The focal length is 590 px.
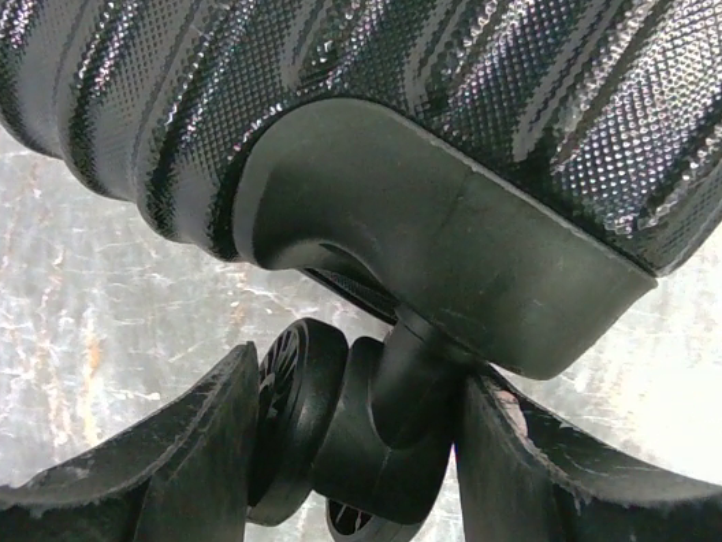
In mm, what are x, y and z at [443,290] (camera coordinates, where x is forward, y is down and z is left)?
(106, 4, -15)

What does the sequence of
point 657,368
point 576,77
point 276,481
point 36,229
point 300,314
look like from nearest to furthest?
1. point 576,77
2. point 276,481
3. point 657,368
4. point 300,314
5. point 36,229

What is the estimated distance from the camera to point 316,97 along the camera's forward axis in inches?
3.99

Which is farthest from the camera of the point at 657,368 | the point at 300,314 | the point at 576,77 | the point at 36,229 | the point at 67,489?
the point at 36,229

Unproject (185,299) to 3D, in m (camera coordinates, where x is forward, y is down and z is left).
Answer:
(0.362, 0.017, 0.107)

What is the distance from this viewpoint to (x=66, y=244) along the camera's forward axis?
0.377 meters

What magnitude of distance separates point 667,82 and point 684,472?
0.283m

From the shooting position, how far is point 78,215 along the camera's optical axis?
372 millimetres

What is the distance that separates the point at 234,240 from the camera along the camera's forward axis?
0.393 feet

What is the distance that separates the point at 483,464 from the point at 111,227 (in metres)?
0.326

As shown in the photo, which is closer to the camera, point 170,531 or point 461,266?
point 170,531

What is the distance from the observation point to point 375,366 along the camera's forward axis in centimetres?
13.3

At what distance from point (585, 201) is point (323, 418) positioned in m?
0.071

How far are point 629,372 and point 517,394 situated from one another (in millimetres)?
226

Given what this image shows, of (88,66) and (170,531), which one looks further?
(88,66)

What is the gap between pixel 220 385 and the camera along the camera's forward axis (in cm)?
11.4

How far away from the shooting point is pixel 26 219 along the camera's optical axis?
38.2cm

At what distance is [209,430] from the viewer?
94 mm

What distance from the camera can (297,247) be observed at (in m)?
0.117

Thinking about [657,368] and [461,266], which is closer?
[461,266]

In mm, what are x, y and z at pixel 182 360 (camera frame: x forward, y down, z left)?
(367, 56, 111)

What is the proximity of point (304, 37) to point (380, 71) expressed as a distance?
0.014 meters

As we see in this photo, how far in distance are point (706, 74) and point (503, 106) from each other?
1.13 inches
